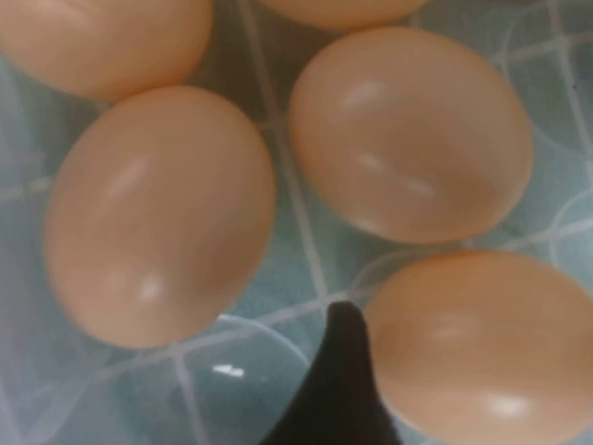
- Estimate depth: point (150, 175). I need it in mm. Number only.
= 108
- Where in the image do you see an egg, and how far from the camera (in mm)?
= (493, 349), 117 mm
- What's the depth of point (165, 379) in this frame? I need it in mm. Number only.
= 150
